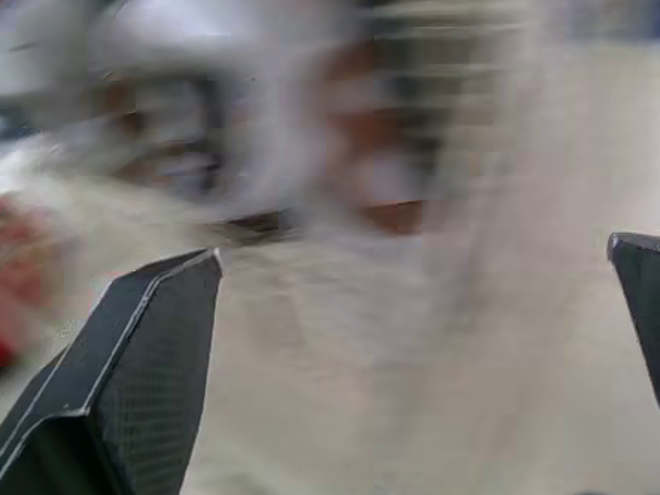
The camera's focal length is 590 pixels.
In terms of distance to the camera, between the spot at pixel (131, 330) and the spot at pixel (17, 285) the larger belongs to the spot at pixel (17, 285).
Looking through the camera, the spot at pixel (119, 388) is about 6.8 cm away.
Relative to the camera, the spot at pixel (169, 453) sits at a depth of 7.8 cm.
The camera is separated from the spot at pixel (122, 442) by 6.7 cm.
The distance between the lens and the spot at pixel (176, 415) is 8.0 cm.
Taking depth into account, the spot at pixel (17, 285) and the spot at pixel (176, 415) are 41.7 cm apart.
The distance from the camera to the spot at pixel (14, 252) is 45.0 cm.
